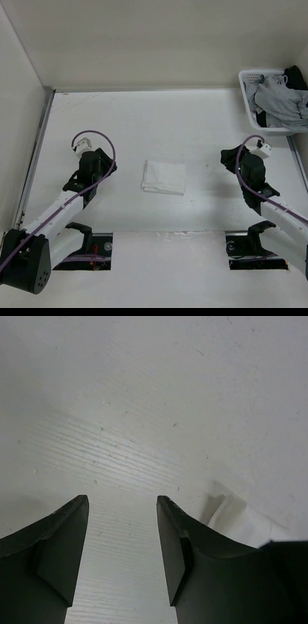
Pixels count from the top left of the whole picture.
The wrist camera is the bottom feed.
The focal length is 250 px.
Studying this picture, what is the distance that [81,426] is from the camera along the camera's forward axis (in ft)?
0.665

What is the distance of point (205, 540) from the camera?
0.267 ft

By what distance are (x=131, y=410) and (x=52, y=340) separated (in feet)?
0.277

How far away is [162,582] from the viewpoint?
9.79 inches

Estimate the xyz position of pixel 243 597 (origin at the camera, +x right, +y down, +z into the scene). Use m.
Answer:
(0.017, 0.024, 0.048)

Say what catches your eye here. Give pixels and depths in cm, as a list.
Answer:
- white fabric (236, 518): 27.4 cm

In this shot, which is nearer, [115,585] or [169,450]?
[115,585]

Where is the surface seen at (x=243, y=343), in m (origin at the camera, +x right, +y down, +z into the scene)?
(0.107, -0.152, 0.312)

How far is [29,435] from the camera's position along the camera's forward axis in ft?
0.591

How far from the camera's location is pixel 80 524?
131mm

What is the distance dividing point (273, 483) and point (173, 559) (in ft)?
0.947

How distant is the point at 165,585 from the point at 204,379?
0.723ft

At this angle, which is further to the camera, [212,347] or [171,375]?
[212,347]

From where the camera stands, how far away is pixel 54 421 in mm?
190

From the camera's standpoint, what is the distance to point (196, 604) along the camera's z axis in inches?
2.83

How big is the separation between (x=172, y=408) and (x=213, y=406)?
0.189ft

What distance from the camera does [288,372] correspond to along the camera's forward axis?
36.5cm

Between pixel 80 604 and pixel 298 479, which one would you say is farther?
pixel 298 479
